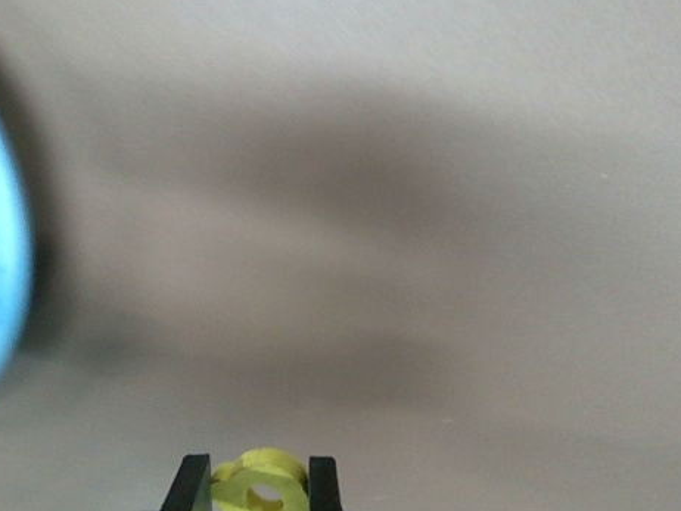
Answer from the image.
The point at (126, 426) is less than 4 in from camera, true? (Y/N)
N.

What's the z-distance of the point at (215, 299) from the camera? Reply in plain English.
About 8.4 in from the camera.

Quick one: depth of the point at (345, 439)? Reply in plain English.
It's roughly 9.2 in from the lens.

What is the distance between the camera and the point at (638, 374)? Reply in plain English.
About 8.8 in from the camera.

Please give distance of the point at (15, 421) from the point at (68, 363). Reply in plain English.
The distance is about 1.7 in.

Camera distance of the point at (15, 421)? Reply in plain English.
Around 9.2 in.

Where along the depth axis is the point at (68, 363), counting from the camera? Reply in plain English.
Somewhere near 8.8 in.

